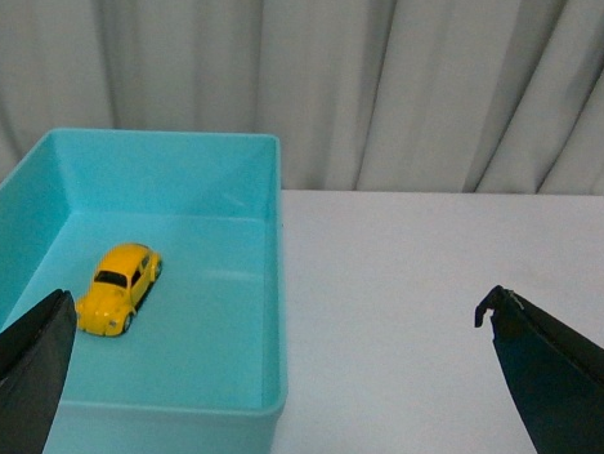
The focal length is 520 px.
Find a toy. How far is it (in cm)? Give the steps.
Location: (129, 268)
Edge pixels: (91, 333), (142, 245)
Apparent size = √((142 - 91)² + (333 - 245)²) = 102 px
Real size ≈ 8.0 cm
Distance from the camera = focal length · real size / apparent size = 520 · 8.0 / 102 = 40.8 cm
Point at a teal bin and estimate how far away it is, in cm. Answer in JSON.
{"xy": [52, 217], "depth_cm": 52.1}
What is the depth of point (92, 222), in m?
0.55
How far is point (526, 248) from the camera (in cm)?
54.6
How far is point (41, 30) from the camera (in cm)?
48.4
